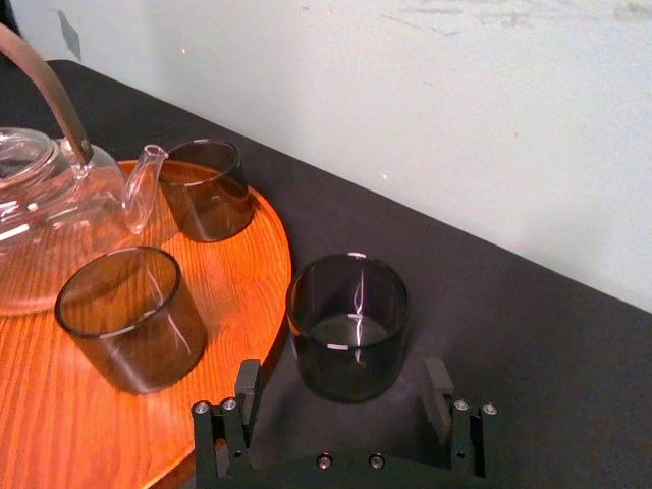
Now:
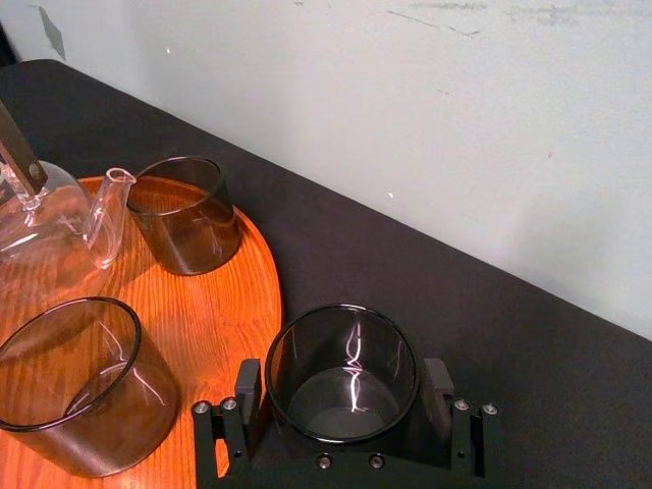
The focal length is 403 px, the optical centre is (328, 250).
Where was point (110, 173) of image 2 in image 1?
[147, 148]
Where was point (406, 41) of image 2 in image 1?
[397, 40]
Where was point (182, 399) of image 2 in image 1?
[208, 337]
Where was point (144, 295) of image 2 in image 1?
hidden
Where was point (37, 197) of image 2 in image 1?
[85, 168]
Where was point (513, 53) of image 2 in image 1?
[484, 50]
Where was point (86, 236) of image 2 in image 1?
[124, 204]
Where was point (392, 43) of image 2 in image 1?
[385, 42]
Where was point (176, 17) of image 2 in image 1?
[193, 20]
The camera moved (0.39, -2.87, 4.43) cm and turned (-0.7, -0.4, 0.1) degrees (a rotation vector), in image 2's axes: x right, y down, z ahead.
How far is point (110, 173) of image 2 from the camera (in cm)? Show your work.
Same point in image 1: (147, 148)
Lens distortion: small
Without the rotation = (147, 148) rotated by (0.7, 0.4, -0.1) degrees = (150, 143)
Shift in x = 150 − 110 = 40 px
Pixels from centre = 150 − 328 = -178 px
Depth = (focal length × move right − pixels from centre × move ahead) ÷ shift = (403 × 0.39 − (-178) × 4.43) ÷ 40 = (157.17 − (-788.54)) ÷ 40 = 945.71 ÷ 40 = 23.6 cm
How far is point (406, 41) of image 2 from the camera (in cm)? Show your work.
Same point in image 1: (397, 40)
Lens distortion: small
Without the rotation = (397, 40) rotated by (0.7, 0.4, -0.1) degrees = (400, 33)
Shift in y = 33 − 41 = -8 px, too small to triangulate
Depth by eye ≈ 25.5 cm
